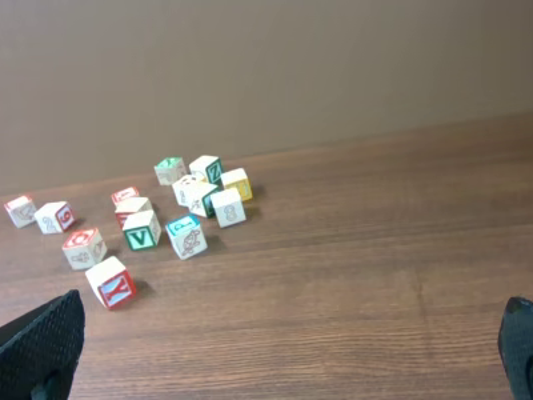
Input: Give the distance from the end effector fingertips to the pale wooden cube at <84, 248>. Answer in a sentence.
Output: The separation between the fingertips and the pale wooden cube at <84, 248> measures 42.2 cm.
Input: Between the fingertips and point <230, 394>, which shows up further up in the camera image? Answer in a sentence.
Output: The fingertips are further up in the camera image.
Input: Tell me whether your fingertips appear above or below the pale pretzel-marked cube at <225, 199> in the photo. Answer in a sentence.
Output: In the photo, the fingertips are below the pale pretzel-marked cube at <225, 199>.
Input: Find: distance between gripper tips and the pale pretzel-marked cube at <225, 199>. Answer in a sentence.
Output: From the end effector fingertips to the pale pretzel-marked cube at <225, 199> it is 38.9 cm.
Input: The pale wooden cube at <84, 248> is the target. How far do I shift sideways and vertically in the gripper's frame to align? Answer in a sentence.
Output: To line the gripper up with the pale wooden cube at <84, 248> in its own frame, it should move 21.9 cm left and 20.2 cm down.
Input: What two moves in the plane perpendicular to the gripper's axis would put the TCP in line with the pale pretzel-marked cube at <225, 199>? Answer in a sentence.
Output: The sideways and vertical offset from the gripper's axis to the pale pretzel-marked cube at <225, 199> is 7.5 cm left and 16.7 cm down.
